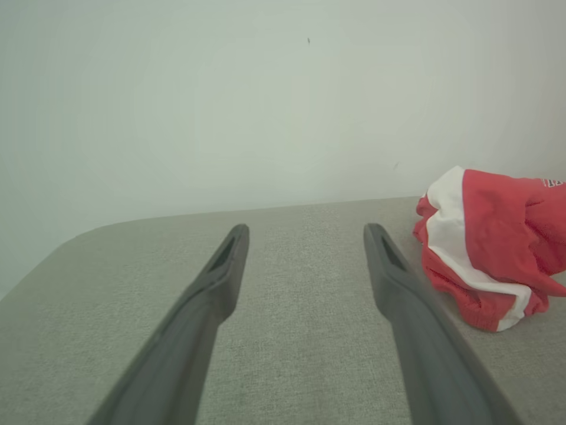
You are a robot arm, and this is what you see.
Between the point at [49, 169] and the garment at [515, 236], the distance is 75.0 cm.
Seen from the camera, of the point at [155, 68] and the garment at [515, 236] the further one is the point at [155, 68].
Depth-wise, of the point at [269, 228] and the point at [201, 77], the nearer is the point at [269, 228].
